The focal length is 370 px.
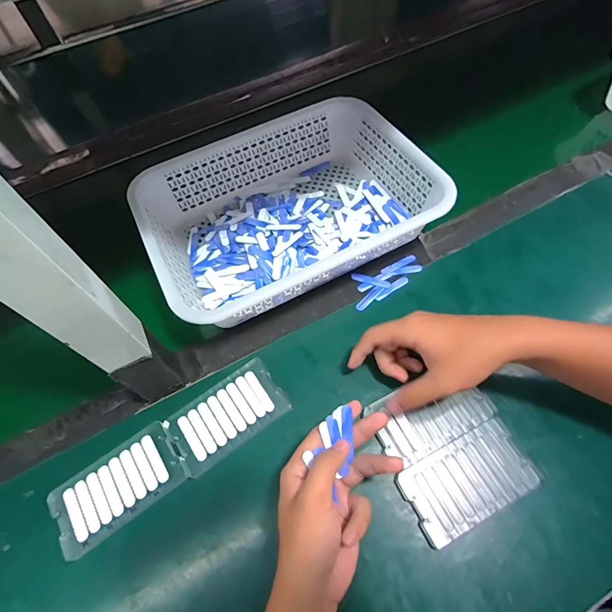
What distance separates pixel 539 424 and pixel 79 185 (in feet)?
2.37

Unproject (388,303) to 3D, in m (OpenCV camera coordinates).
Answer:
(0.102, -0.003, 0.454)

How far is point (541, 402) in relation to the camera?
1.257 feet

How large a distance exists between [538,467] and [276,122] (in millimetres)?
528

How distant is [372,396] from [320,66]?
684 mm

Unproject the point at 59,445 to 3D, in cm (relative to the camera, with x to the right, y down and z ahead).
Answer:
(-26.3, 14.9, 39.0)

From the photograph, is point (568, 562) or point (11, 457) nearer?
point (568, 562)

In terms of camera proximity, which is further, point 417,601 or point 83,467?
point 83,467

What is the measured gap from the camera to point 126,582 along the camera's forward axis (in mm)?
331

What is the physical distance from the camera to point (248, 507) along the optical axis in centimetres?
35.7

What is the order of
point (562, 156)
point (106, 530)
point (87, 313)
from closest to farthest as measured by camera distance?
point (87, 313) < point (106, 530) < point (562, 156)

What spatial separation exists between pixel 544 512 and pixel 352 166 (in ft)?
1.64

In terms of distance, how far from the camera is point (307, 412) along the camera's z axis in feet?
1.29

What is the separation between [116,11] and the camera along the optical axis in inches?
63.56

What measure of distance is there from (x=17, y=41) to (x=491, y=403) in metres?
2.33

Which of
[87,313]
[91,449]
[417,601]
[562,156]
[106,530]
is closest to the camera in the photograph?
[87,313]

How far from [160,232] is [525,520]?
512 millimetres

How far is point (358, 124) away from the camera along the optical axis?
542 mm

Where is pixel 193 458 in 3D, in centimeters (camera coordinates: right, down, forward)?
(-11.4, 15.4, 36.8)

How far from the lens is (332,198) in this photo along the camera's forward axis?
55.2 cm

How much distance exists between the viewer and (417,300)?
1.491ft

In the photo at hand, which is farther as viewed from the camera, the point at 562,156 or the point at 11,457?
the point at 562,156

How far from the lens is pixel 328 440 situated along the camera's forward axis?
1.066 feet
